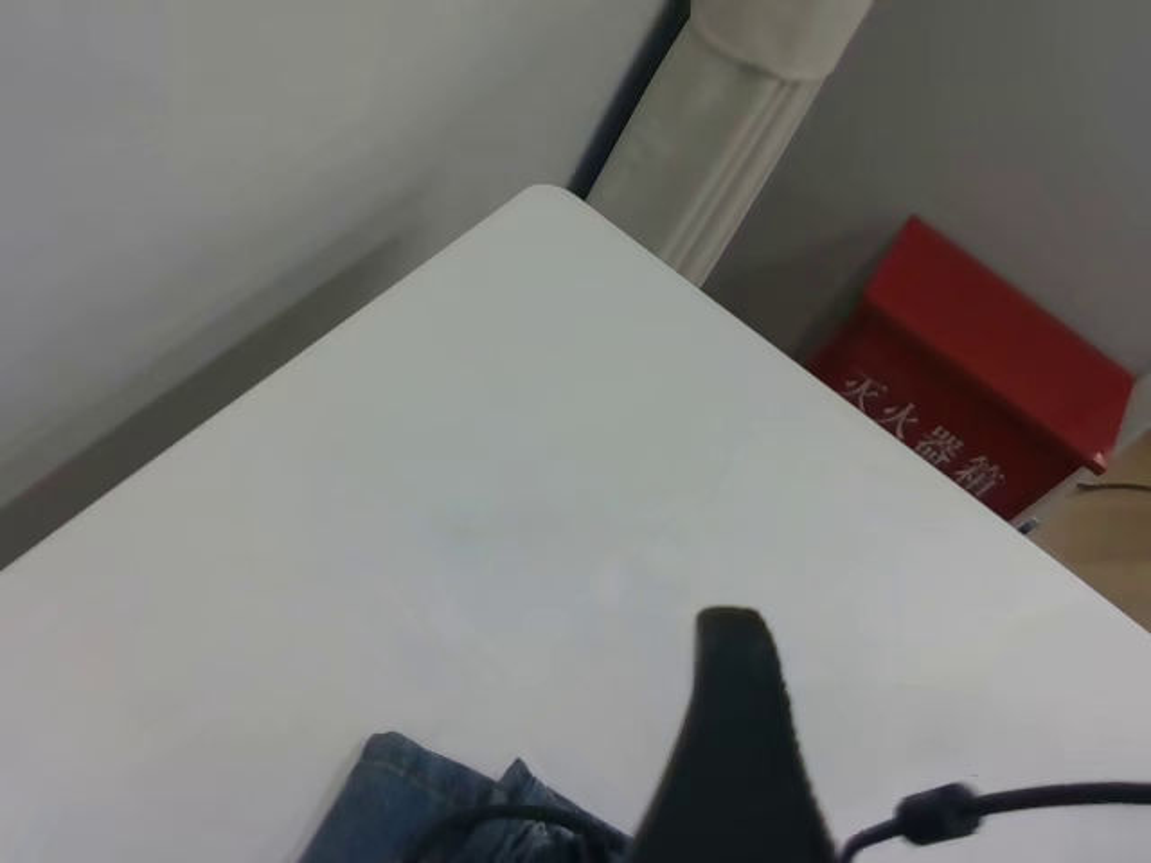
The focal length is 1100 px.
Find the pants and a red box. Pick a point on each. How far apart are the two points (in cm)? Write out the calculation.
Pants: at (405, 799), depth ≈ 50.2 cm
Red box: at (979, 387), depth ≈ 141.9 cm
Difference across the image ≈ 62.9 cm
Depth difference = 141.9 − 50.2 = 91.7 cm
Straight-line distance = √(difference across the image² + depth difference²) = √(62.9² + 91.7²) = 111.2 cm
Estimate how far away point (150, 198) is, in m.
0.53
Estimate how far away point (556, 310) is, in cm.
75.3
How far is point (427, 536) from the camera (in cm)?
59.9
